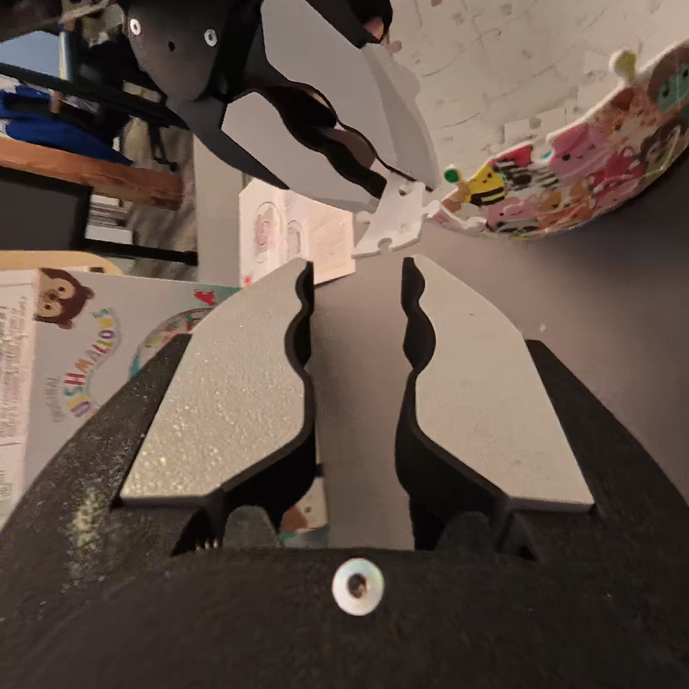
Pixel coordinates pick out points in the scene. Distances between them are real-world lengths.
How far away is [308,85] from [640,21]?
0.417ft

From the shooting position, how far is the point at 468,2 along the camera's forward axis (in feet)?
0.553

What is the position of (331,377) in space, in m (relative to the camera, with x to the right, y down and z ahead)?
(-0.009, 0.022, 0.347)

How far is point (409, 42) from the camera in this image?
0.184 m

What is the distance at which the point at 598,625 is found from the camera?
50mm

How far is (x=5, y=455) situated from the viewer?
13.19 inches

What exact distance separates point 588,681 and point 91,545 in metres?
0.061

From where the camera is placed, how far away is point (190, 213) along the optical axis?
111.42 inches

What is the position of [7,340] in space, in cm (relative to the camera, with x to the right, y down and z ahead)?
(-26.1, -0.9, 34.5)

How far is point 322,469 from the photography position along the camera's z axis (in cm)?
35.7

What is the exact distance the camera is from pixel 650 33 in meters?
0.137

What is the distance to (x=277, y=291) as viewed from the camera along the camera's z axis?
108mm

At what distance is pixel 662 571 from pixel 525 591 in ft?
0.068

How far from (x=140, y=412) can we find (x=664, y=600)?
82 mm

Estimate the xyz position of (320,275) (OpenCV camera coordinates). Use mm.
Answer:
(-20, -63, 356)

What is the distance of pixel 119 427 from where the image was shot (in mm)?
76
